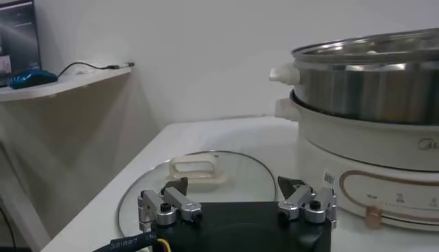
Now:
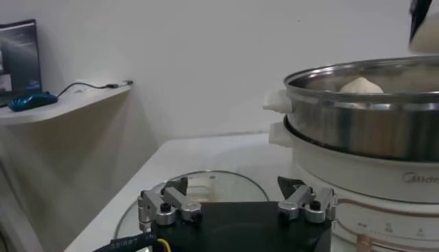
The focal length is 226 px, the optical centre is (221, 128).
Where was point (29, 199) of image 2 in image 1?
[32, 184]
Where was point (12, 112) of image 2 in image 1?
[12, 90]
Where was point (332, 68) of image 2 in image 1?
[341, 44]
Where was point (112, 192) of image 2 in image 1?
[114, 176]
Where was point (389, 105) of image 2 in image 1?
[404, 65]
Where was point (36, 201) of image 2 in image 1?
[38, 186]
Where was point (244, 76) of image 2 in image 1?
[248, 57]
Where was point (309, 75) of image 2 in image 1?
[317, 50]
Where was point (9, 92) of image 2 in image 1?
[9, 74]
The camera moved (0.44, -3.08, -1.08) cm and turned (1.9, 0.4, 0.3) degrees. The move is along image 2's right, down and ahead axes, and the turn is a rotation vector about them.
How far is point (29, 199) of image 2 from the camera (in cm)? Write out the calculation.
In image 1: (32, 184)
Lens distortion: small
With the camera's turn undone = (32, 184) rotated by (-1.9, -0.4, -0.3) degrees = (28, 193)
Shift in y = 193 − 199 = -6 px, too small to triangulate
Depth ≈ 100.1 cm
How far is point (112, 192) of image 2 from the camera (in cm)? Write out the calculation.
In image 1: (114, 176)
Lens distortion: small
With the camera's turn undone = (114, 176) rotated by (-1.9, -0.4, -0.3) degrees = (112, 185)
Shift in y = 185 − 192 = -7 px, too small to triangulate
Depth ≈ 91.9 cm
